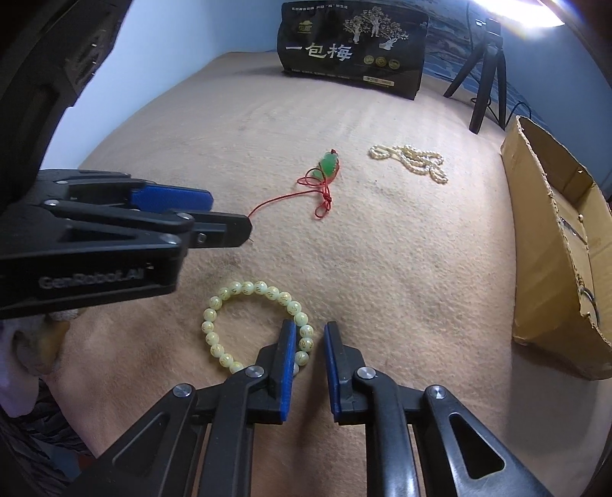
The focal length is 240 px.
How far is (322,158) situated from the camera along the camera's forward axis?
0.631ft

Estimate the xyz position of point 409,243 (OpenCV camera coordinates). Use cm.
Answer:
(6.8, -0.4, 14.4)

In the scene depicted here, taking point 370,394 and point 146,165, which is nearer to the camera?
point 370,394

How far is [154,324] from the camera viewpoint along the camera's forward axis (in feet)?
0.412

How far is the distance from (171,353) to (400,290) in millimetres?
143

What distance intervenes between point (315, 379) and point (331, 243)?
0.266 ft

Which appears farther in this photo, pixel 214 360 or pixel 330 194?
pixel 330 194

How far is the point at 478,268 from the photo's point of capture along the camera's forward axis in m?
0.131

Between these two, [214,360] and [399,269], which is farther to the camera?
[399,269]

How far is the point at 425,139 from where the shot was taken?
0.697 feet

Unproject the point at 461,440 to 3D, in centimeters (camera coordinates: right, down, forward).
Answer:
(4.8, 5.7, 4.1)

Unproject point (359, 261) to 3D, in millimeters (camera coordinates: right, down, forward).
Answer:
(32, 8, 139)

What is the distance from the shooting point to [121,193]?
0.104 metres

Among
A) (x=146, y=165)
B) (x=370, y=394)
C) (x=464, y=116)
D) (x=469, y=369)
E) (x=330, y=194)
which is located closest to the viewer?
(x=370, y=394)

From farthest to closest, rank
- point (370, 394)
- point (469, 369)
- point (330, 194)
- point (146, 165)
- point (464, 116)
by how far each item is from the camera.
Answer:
1. point (464, 116)
2. point (146, 165)
3. point (330, 194)
4. point (469, 369)
5. point (370, 394)

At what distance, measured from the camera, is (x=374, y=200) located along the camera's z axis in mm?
164

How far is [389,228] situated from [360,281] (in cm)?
4.4

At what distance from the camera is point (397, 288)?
129 mm

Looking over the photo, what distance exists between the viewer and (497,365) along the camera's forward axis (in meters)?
0.096

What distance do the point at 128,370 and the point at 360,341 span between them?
0.502ft

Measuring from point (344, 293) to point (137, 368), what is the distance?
144 millimetres

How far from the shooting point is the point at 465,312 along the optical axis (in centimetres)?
11.7

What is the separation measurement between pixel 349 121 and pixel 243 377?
253 mm
